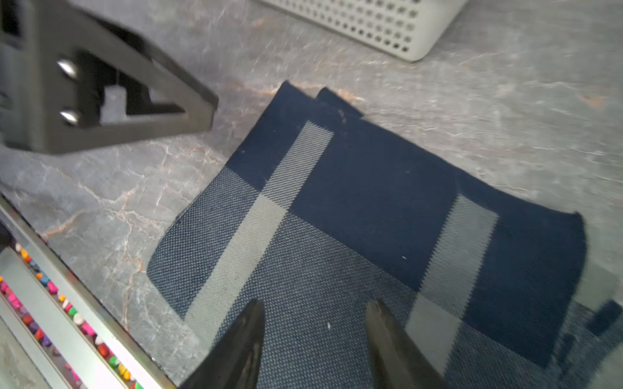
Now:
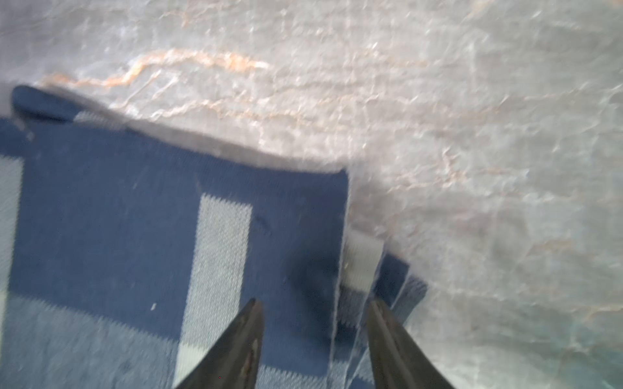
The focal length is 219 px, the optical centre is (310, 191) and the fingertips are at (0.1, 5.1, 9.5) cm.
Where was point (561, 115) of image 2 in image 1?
[559, 161]
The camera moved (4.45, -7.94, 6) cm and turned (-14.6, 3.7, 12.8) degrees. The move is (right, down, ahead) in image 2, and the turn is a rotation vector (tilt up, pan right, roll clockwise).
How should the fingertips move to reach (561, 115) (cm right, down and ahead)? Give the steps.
Match in image 1: (559, 161)
Lens distortion: small
With the camera's turn undone = (559, 161) rotated by (14.6, -3.7, -12.8) degrees = (533, 49)
Shift in y = 49 − 115 = -66 px
Pixels from centre = 49 − 191 = -142 px
Depth = (focal length × move down − pixels from centre × move ahead) ÷ shift = (219 × (-7.94) − (-142) × 6) ÷ (-66) = (-1738.86 − (-852)) ÷ (-66) = -886.86 ÷ (-66) = 13.4 cm
Right of the camera ≈ 15.5 cm
Down from the camera ≈ -4.4 cm
From the fingertips = (right, down, depth) − fingertips = (15.5, -4.4, 13.4) − (0.1, 5.1, 9.5) = (15.4, -9.5, 3.9) cm
Would closing now pinch that exact spot? no
